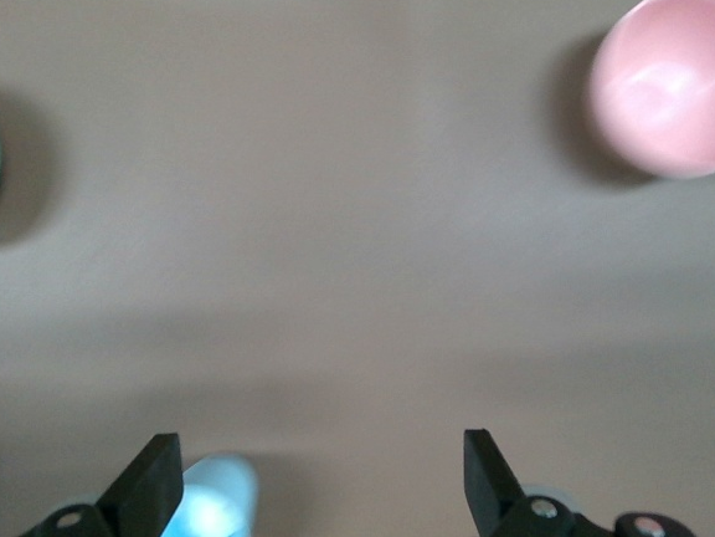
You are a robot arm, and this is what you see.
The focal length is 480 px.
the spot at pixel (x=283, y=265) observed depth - 394 mm
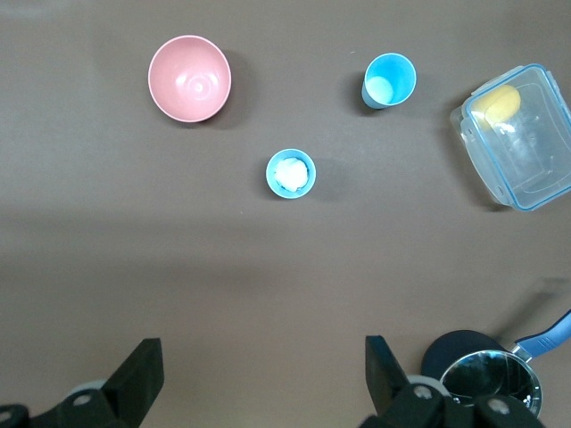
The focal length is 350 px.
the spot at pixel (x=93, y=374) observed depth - 667 mm
